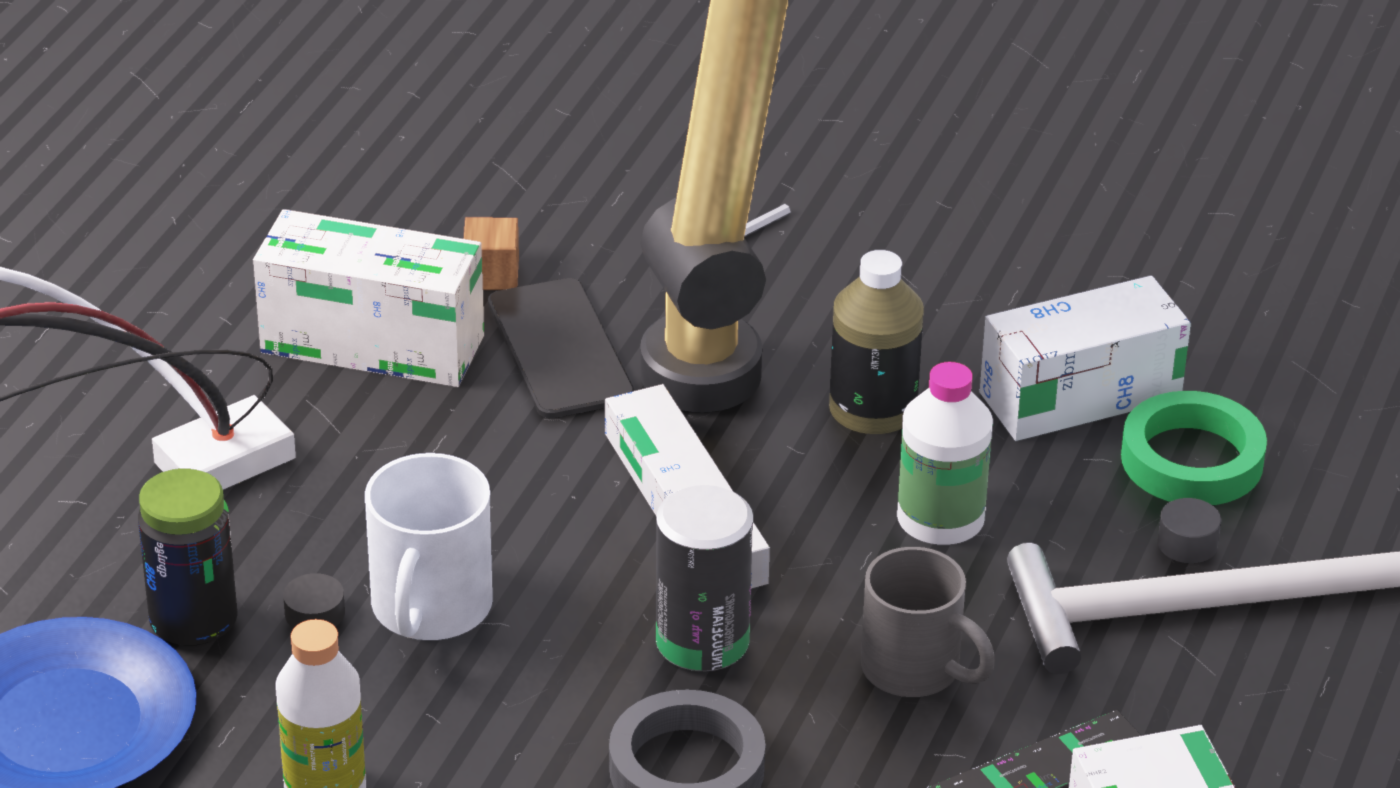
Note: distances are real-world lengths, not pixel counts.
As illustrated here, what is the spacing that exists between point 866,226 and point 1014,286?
0.458ft

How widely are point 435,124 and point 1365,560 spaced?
0.904 m

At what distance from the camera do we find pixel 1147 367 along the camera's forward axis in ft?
9.026

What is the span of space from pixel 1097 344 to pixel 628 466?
36.2 centimetres

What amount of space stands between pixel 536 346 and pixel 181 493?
0.403 meters

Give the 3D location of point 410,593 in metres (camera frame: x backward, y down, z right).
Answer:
(-2.539, 0.139, -0.202)

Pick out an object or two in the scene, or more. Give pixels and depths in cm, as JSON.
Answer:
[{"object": "can", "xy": [703, 577], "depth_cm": 248.3}]

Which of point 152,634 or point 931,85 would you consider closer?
point 152,634

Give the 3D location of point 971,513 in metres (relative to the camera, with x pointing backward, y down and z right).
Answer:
(-2.642, 0.087, 0.197)

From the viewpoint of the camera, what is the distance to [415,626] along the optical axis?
2535 millimetres

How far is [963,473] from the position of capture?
261.2 centimetres

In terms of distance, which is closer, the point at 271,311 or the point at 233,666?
the point at 233,666

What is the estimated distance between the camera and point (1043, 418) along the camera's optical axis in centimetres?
274.1

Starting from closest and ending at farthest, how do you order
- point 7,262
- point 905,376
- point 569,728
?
point 569,728
point 905,376
point 7,262

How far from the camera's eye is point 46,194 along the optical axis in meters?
2.976

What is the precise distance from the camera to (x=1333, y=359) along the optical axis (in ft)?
9.278

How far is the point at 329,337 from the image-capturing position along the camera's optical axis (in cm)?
278.8

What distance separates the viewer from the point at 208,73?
122.69 inches
